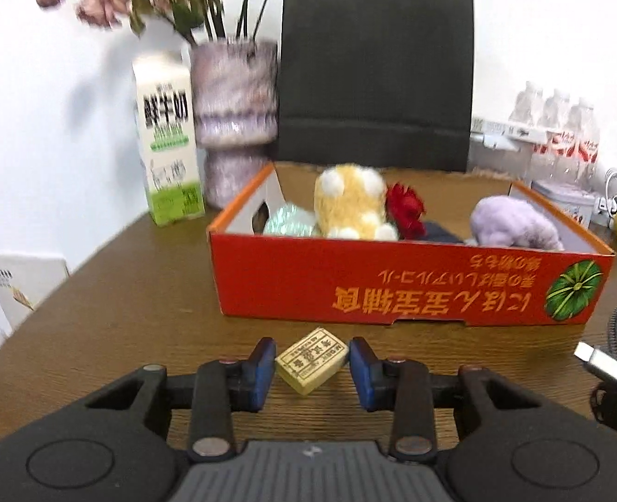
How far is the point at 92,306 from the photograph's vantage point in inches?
10.50

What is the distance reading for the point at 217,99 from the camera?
399 mm

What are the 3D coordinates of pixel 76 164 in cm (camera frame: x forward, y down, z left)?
(58.1, -18.0, 47.8)

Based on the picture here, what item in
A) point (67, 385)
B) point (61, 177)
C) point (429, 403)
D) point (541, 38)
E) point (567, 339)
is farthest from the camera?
point (61, 177)

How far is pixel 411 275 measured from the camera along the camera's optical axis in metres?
0.223

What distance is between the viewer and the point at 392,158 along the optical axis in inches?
16.88

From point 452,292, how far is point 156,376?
0.201m

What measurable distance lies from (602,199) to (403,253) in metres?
0.555

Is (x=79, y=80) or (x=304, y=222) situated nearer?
(x=304, y=222)

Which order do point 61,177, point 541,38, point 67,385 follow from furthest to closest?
1. point 61,177
2. point 541,38
3. point 67,385

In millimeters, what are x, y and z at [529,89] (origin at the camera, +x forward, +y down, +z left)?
(435, -266, -359)

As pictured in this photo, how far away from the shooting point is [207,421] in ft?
0.221

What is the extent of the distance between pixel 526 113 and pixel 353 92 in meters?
0.310

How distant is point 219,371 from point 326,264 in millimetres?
140

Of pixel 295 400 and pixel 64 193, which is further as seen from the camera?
pixel 64 193

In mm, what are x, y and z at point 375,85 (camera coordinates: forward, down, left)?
(395, -209, -83)

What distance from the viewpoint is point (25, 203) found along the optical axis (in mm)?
625

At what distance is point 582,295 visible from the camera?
0.710 feet

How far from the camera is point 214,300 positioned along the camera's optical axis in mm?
281

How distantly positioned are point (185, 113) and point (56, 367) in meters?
0.332

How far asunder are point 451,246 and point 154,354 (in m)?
0.214

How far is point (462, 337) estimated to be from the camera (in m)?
0.231

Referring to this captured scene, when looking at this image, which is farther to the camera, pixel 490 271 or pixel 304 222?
pixel 304 222
